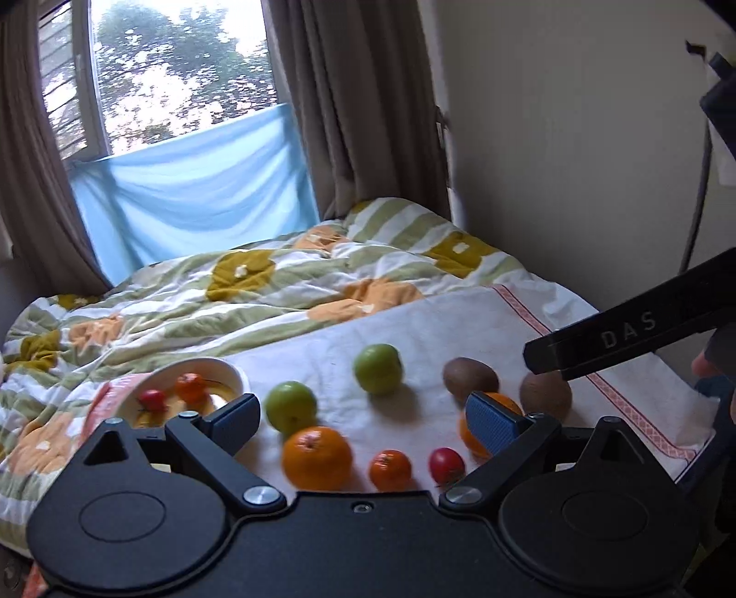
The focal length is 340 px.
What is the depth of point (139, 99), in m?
1.089
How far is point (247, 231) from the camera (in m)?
1.541
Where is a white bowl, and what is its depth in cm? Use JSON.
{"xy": [215, 370], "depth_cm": 40.0}
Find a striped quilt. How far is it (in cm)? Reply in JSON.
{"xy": [221, 304], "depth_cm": 95.5}
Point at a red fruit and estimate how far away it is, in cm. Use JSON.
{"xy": [445, 463], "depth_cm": 25.5}
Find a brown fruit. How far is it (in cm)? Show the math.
Pixel: (463, 374)
Opposite edges: (445, 386), (492, 369)
Size in the image = sqrt((492 - 445)^2 + (386 - 369)^2) = 50 px
Actual size: about 5.0 cm
Depth = focal length * actual size / size in the image = 340 * 5.0 / 50 = 34.0 cm
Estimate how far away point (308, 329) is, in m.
0.785
